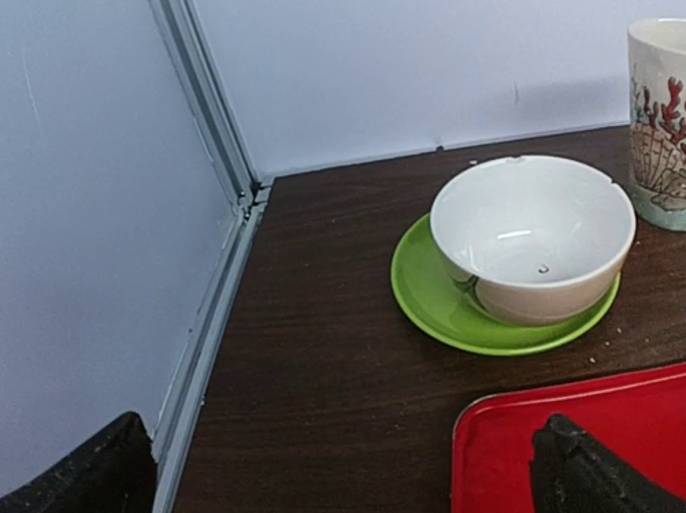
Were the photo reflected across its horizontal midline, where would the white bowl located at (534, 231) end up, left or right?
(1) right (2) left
(1)
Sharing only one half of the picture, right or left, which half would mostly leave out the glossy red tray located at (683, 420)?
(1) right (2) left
(2)
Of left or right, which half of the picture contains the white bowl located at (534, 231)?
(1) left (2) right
(2)
